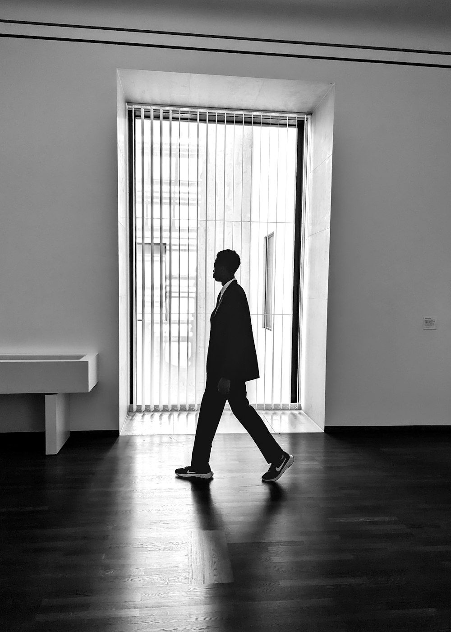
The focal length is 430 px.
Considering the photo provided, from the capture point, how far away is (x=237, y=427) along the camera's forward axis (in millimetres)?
4363

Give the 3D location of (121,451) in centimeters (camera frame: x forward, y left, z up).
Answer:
(367, 88, -115)

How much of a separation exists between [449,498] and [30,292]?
12.2 ft

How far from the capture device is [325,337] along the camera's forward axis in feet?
14.0

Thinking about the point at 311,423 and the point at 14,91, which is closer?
the point at 14,91

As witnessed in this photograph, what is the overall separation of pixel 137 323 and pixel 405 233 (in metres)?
2.91

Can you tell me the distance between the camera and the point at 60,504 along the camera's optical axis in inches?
107

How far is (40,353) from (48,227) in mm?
1150

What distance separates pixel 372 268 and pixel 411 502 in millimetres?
2258

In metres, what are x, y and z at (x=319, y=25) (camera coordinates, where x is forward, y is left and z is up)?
(4.11, -0.89, 2.75)

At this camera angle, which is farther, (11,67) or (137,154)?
(137,154)

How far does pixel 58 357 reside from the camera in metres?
3.92

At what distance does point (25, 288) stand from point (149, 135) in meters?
2.04

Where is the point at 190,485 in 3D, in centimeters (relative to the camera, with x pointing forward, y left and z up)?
(303, 24, -118)

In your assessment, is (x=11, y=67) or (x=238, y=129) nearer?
(x=11, y=67)

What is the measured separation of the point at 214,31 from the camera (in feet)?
13.2

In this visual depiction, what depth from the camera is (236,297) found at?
117 inches

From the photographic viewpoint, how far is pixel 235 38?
4027 mm

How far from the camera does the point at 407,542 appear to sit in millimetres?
2354

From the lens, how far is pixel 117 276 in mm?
4027

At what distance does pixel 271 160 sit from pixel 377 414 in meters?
2.92
